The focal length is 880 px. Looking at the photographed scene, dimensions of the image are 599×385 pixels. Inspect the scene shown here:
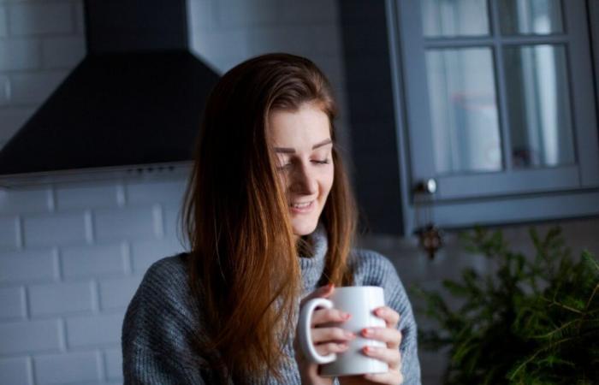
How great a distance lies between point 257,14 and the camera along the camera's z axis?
2.21m

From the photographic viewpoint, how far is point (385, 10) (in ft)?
6.12

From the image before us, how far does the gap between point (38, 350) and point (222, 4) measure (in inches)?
37.8

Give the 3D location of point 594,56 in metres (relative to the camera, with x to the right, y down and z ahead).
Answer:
(0.65, -0.30, 1.94)

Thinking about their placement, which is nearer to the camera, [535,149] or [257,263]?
[257,263]

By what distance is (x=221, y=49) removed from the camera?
7.19 feet

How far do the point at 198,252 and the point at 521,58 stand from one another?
92 cm

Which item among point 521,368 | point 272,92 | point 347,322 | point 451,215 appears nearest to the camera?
point 347,322

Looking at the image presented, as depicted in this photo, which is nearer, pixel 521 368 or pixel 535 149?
pixel 521 368

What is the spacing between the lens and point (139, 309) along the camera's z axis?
139 cm

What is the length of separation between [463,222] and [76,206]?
0.92 meters

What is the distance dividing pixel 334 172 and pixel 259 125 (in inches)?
9.9

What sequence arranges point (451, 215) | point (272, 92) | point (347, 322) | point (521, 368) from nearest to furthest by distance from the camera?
point (347, 322) → point (272, 92) → point (521, 368) → point (451, 215)

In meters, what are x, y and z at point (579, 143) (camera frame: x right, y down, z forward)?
(0.62, -0.11, 1.93)

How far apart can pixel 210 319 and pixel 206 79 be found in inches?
27.4

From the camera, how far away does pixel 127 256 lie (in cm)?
213

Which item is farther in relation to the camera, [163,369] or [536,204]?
[536,204]

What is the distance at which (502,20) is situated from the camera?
6.26ft

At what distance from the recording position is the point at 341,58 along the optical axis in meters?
2.23

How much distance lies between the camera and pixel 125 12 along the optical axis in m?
1.96

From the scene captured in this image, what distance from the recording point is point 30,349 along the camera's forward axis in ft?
6.88

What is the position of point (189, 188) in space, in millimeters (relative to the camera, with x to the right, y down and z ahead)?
(-184, -6, 1466)

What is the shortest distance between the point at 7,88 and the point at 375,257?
1.05 m
